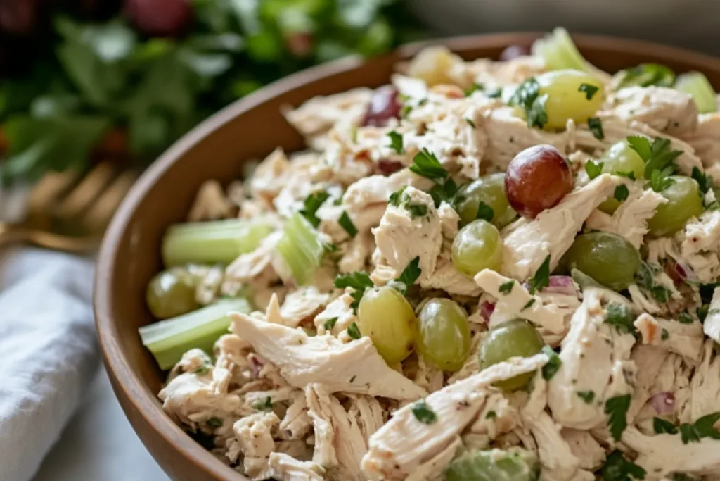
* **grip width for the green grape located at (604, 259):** 1.4 centimeters
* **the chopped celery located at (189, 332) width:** 1.5 centimeters
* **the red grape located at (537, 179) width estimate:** 1.8 centimeters
